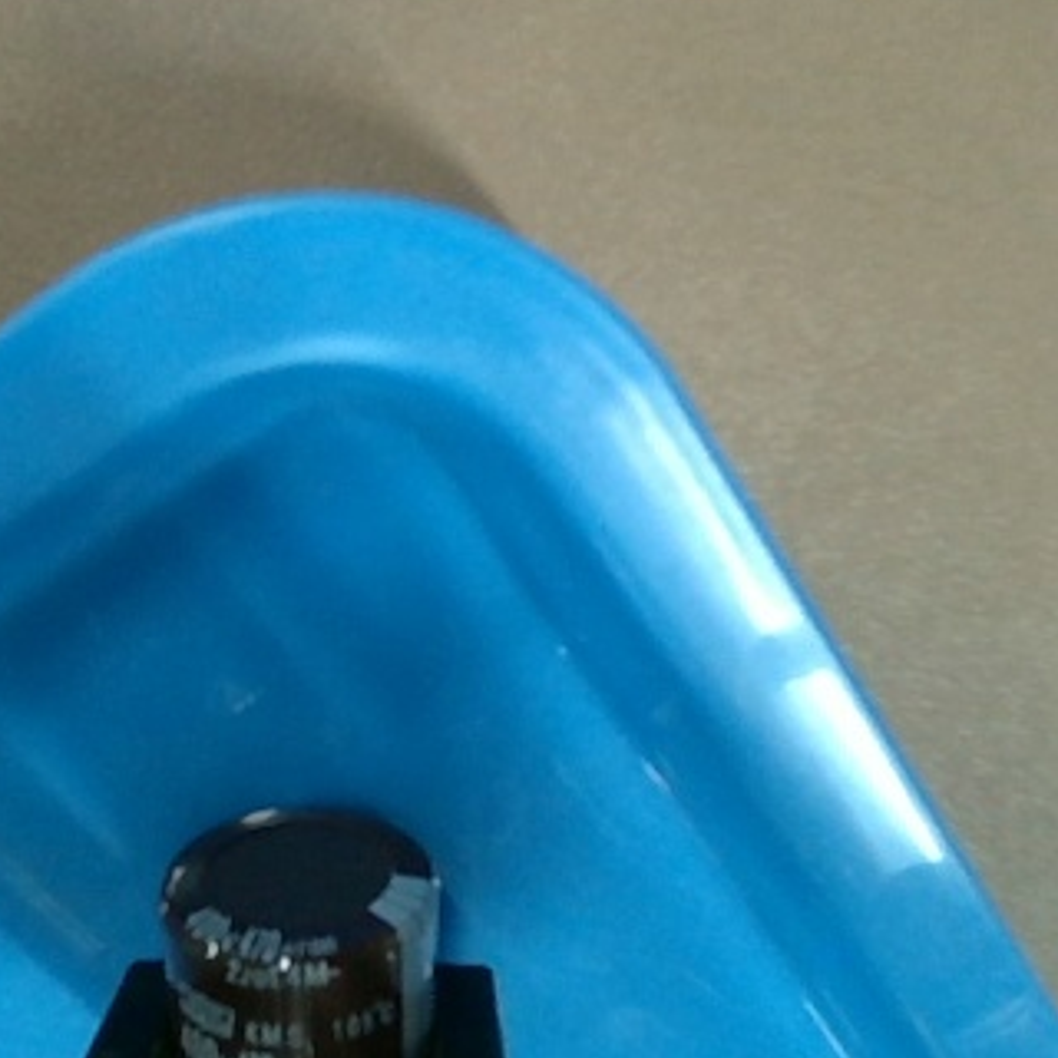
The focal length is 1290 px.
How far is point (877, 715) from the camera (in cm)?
12.4
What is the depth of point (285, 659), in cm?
14.6
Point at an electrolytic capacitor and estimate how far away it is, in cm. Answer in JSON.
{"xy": [302, 1039], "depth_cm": 12.8}
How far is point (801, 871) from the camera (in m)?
0.133
